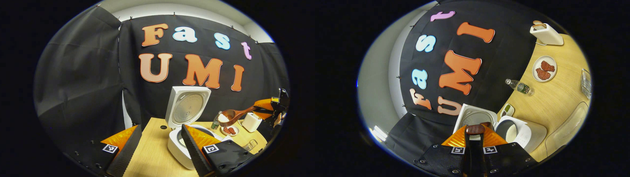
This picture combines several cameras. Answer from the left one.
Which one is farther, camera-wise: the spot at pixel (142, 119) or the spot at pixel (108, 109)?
spot at pixel (142, 119)

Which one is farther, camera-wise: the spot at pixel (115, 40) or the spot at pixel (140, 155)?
spot at pixel (115, 40)

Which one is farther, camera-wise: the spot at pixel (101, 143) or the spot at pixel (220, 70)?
spot at pixel (220, 70)

